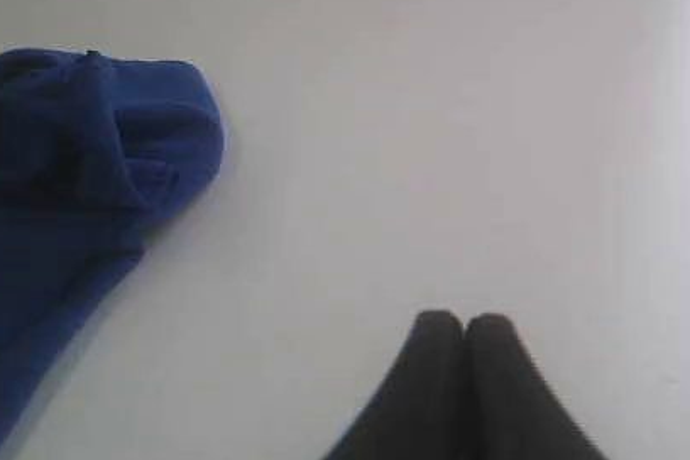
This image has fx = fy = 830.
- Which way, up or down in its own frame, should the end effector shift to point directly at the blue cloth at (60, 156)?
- Down.
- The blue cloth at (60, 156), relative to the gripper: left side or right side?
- Left.
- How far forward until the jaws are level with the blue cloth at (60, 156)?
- ~23.8 centimeters.
